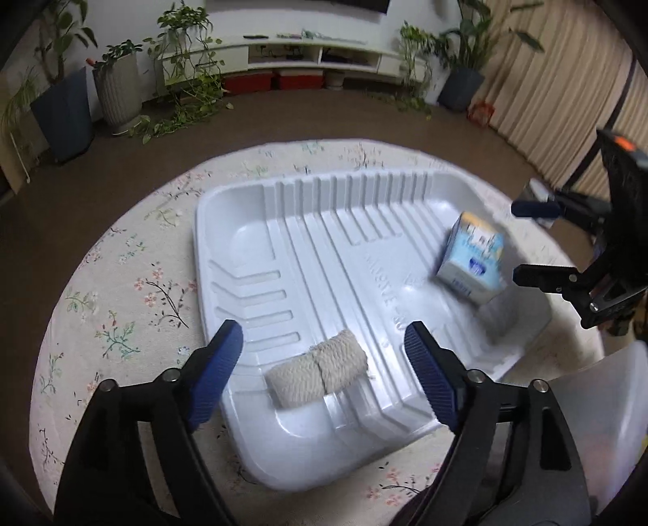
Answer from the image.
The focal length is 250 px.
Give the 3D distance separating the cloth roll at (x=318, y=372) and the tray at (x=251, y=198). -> 5.1 inches
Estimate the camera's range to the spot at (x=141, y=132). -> 39.9 inches
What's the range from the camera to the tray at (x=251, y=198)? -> 7.1 inches
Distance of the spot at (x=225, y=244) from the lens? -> 6.9 inches
